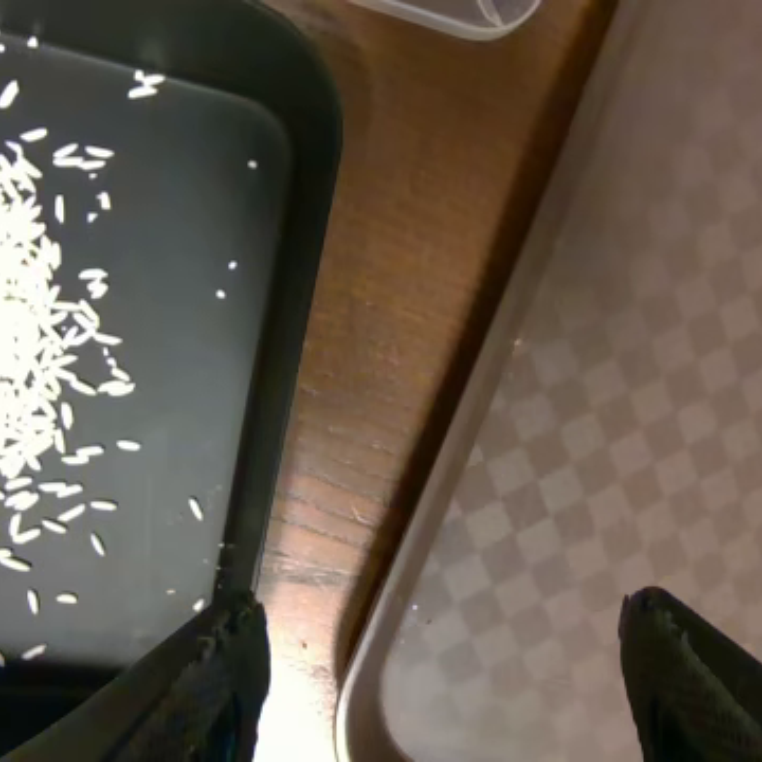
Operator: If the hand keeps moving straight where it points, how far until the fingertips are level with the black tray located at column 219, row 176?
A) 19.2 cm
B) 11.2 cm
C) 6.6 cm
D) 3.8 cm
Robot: B
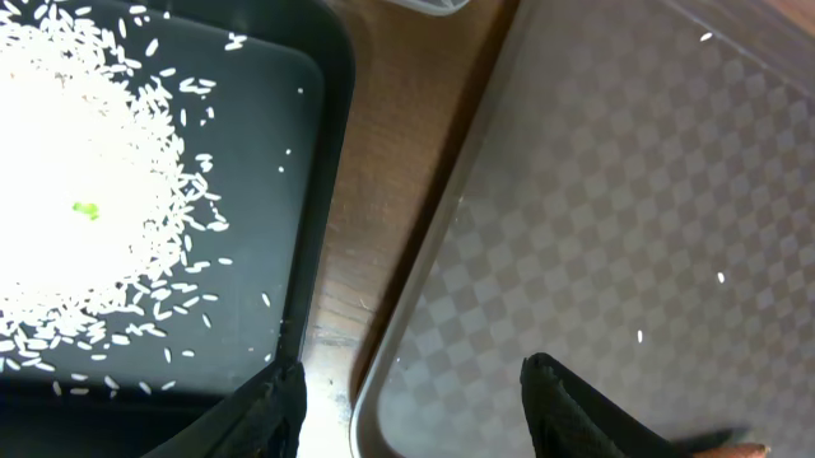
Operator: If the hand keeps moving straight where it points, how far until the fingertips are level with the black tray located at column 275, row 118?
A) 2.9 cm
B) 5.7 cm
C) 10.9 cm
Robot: C
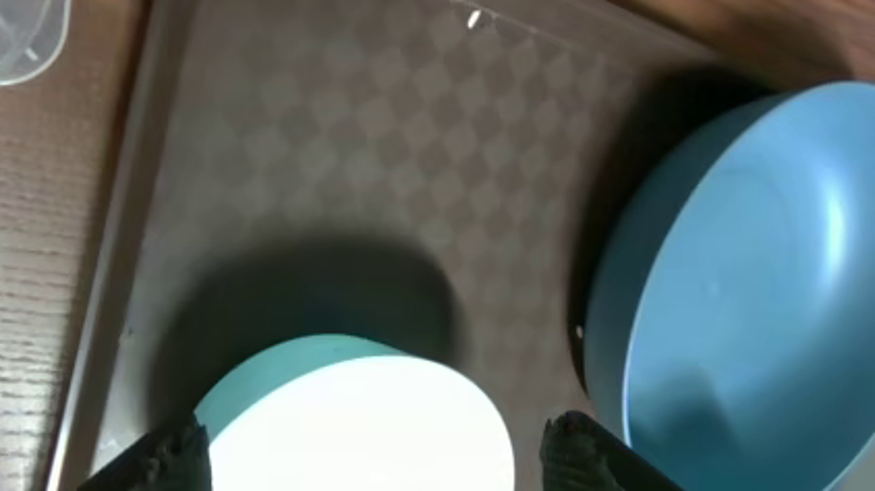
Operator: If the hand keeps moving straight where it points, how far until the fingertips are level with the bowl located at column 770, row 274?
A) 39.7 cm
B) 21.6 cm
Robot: B
